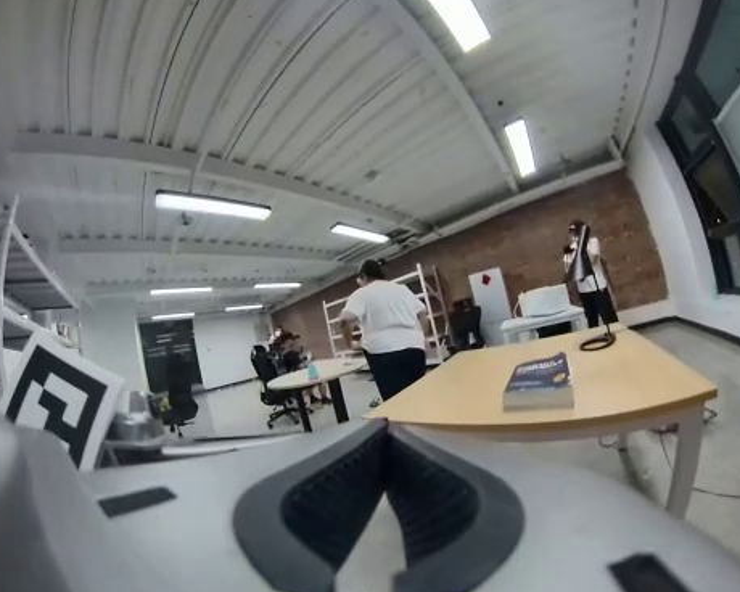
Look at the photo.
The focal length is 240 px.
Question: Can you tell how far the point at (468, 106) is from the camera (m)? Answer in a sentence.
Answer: The camera is 1.70 metres from the point at (468, 106).

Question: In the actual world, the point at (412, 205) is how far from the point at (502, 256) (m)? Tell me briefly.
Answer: Straight line: 1.82 metres.

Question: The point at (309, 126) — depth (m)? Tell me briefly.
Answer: Somewhere near 1.88 metres.

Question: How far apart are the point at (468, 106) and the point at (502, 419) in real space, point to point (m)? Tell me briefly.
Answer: Around 2.35 metres, point to point.

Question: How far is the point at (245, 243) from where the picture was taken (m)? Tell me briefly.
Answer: Looks like 3.90 metres.

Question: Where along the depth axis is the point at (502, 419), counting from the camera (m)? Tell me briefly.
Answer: Maybe 0.52 metres.

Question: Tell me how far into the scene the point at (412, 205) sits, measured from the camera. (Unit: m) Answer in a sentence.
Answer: It's about 3.86 metres away.

